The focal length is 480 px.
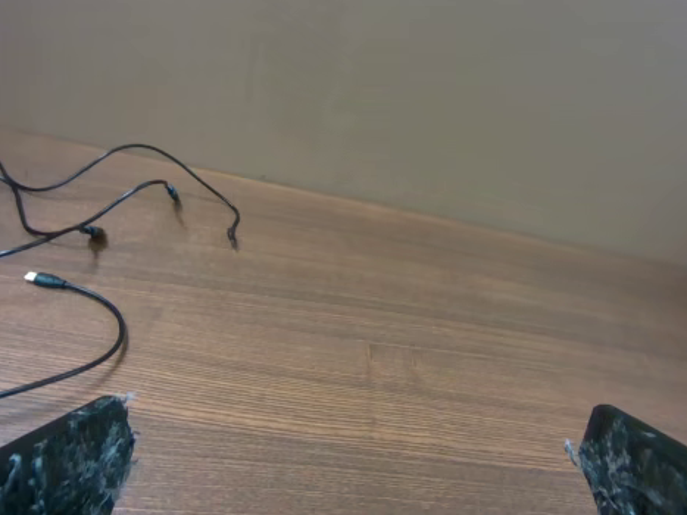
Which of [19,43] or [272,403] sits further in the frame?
[19,43]

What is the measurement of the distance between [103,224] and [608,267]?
2.008 ft

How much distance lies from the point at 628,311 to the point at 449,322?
0.255 m

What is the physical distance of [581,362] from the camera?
43.2cm

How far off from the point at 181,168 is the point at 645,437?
591 mm

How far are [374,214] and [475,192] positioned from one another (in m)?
0.145

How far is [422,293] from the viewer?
1.543 feet

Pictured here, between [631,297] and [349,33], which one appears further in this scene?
[631,297]

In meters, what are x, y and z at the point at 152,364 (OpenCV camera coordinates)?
(-0.127, 0.071, 0.322)

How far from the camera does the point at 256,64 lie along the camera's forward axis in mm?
551

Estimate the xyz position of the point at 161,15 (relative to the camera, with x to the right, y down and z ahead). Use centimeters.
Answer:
(-19.8, -26.3, 52.4)

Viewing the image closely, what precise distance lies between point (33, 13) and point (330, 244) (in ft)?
1.329

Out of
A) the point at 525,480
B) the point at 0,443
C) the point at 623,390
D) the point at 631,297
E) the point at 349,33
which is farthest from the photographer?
the point at 631,297

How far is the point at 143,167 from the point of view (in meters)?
0.574

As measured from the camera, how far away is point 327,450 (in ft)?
0.962

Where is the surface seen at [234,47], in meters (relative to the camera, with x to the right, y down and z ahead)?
(-0.122, -0.237, 0.542)

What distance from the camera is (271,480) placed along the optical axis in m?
0.269

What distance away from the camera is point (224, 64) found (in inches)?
21.67

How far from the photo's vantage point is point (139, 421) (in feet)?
0.928

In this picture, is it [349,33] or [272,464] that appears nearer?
[272,464]

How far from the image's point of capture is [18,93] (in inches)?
22.26

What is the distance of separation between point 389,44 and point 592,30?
23.3 cm

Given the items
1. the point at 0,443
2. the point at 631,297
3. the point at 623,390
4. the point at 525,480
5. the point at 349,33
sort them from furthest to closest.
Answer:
the point at 631,297, the point at 349,33, the point at 623,390, the point at 525,480, the point at 0,443
